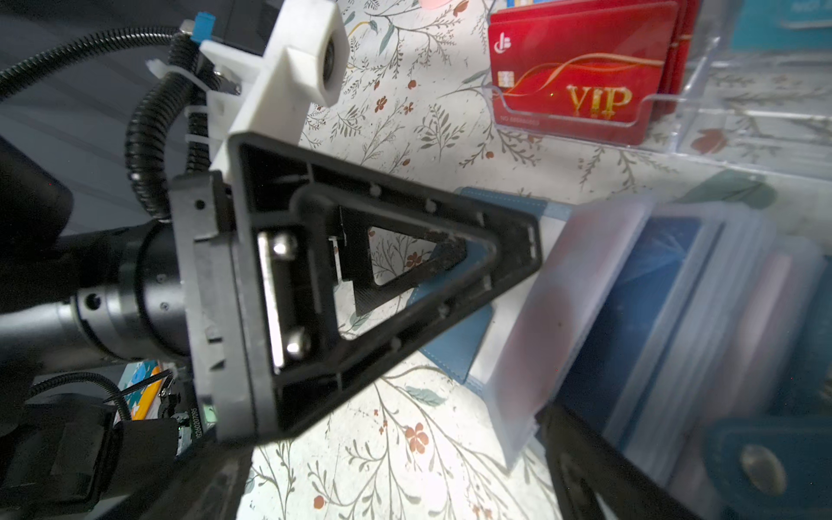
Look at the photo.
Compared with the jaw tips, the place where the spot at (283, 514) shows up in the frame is lower.
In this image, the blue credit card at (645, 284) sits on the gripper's right.
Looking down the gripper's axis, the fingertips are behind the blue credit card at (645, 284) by 2cm.
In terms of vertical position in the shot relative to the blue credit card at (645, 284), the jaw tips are further down.
